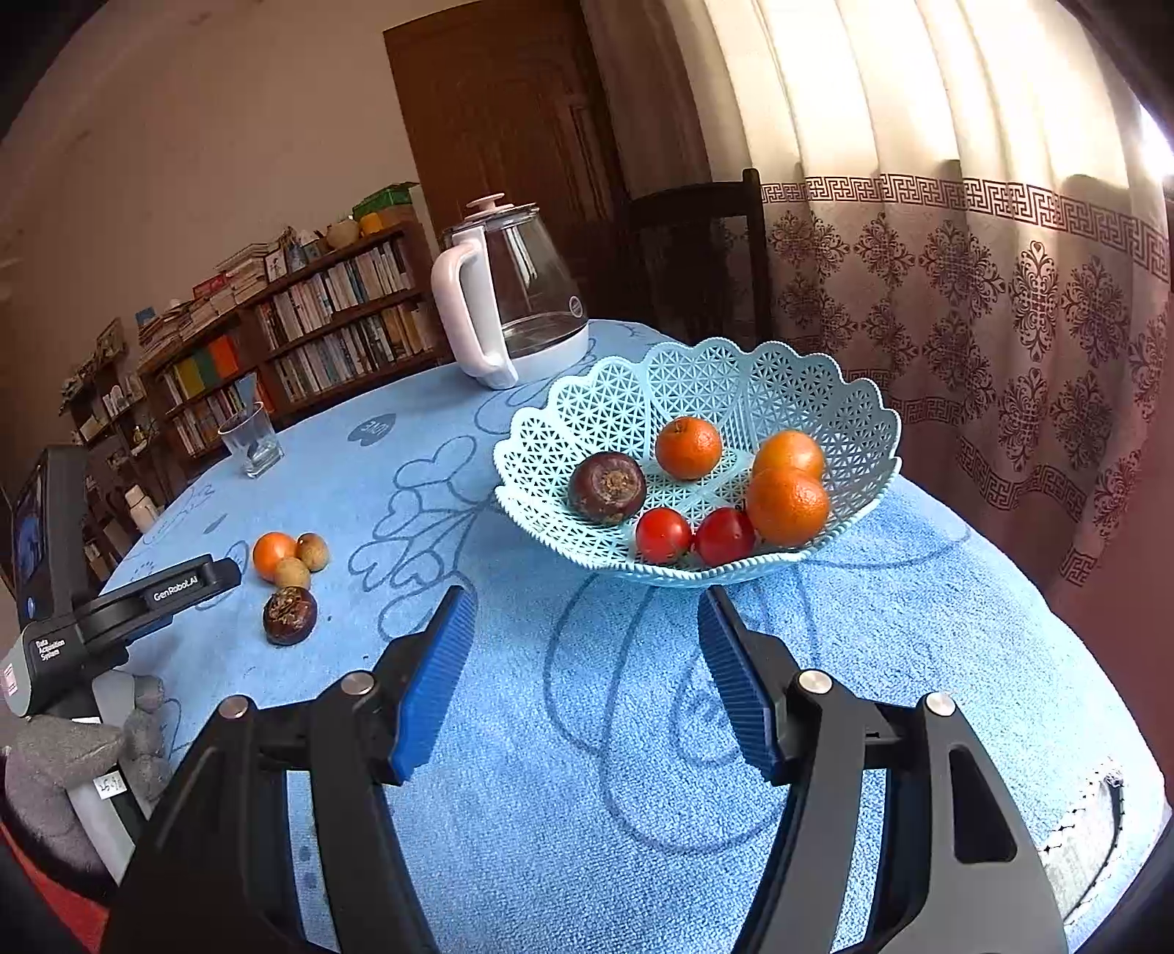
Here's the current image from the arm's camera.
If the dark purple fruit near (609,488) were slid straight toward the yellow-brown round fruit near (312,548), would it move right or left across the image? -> left
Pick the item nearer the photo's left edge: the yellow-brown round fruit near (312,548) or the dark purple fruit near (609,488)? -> the yellow-brown round fruit
